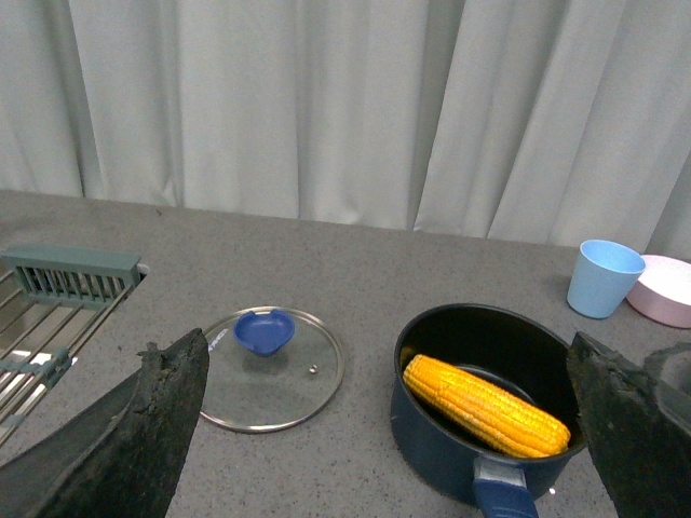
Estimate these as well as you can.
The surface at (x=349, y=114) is 185 millimeters above the table.
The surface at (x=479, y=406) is 65 millimeters above the table.
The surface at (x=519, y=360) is 43 millimeters above the table.
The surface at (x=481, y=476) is 73 millimeters above the table.
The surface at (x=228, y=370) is 0 millimeters above the table.
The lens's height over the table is 349 millimeters.
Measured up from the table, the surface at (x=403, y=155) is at 134 millimeters.
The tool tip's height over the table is 278 millimeters.
